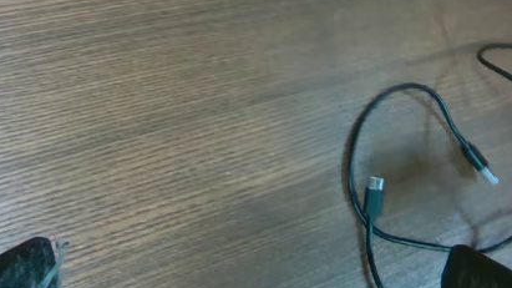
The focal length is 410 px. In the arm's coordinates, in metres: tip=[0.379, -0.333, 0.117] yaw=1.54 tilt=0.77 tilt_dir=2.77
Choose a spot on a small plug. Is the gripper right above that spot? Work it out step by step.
Small plug: at (474, 156)
Where the gripper would land: (179, 242)
Gap right in the image ≈ 0.199 m
Gap up in the image ≈ 0.055 m
Image right, in the arm's axes = (cos(yaw), sin(yaw)) = (cos(1.54), sin(1.54)) = (0.031, 1.000)
Image up, in the arm's axes = (-sin(yaw), cos(yaw)) = (-1.000, 0.031)
Move = gap right × image right + gap up × image up = 0.199 × (0.031, 1.000) + 0.055 × (-1.000, 0.031) = (-0.049, 0.201) m
Goal = tip + move = (0.379, -0.333) + (-0.049, 0.201) = (0.330, -0.132) m
Distance to move = √((-0.049)² + 0.201²) = 0.207 m
Lined up (within 0.02 m)? 0.207 ≥ 0.02, so no
